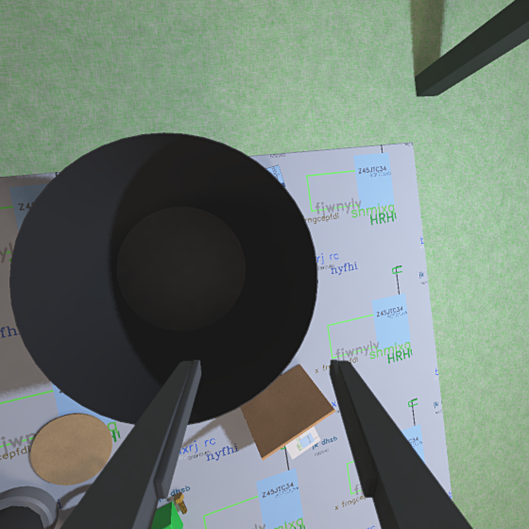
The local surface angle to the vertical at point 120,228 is 18 degrees.
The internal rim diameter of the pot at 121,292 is 24 centimetres.
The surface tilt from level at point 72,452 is 0 degrees.
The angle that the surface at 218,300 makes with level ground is 0 degrees.
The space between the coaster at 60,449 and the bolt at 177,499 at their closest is 11 centimetres.
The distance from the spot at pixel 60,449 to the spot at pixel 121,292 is 22 centimetres.
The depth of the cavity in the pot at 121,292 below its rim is 20 centimetres.
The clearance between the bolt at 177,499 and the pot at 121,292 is 23 centimetres.
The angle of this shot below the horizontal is 75 degrees.
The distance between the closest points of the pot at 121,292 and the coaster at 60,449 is 14 centimetres.
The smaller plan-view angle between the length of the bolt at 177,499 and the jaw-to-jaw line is 70 degrees.
